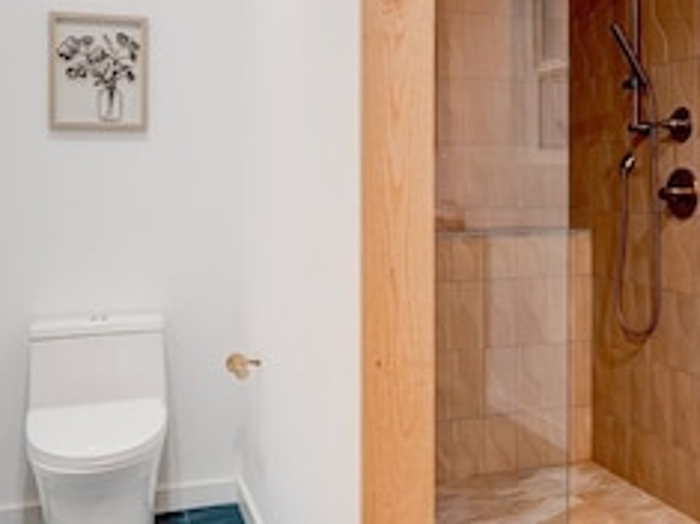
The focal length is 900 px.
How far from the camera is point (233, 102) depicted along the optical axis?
3373 mm

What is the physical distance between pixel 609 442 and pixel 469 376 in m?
1.29

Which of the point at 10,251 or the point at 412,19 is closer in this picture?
the point at 412,19

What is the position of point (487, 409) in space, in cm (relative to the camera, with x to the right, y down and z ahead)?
(38, 40, 248)

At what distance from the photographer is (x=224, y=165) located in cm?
339

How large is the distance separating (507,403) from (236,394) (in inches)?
50.6

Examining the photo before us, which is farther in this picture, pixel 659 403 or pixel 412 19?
pixel 659 403

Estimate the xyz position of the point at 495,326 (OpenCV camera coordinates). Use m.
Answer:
(0.41, 0.17, 2.49)

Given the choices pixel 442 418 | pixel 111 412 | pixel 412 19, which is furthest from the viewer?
pixel 111 412

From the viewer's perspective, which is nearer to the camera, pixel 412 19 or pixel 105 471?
pixel 412 19

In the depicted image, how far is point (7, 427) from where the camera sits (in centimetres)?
334

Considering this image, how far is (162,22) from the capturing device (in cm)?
329

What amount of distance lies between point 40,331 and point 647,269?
2089mm

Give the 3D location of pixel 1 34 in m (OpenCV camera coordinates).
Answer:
(-1.17, -0.79, 3.18)

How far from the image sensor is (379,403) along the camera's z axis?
1.79m

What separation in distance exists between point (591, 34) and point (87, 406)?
7.38 ft

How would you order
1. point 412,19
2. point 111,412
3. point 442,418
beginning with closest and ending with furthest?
point 412,19, point 442,418, point 111,412

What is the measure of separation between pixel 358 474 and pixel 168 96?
194cm

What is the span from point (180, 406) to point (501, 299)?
1.47 metres

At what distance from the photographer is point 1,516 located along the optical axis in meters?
3.35

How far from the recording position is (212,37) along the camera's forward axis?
3.33 m

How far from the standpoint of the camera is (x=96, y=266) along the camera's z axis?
3.33 meters

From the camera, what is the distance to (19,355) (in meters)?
3.33
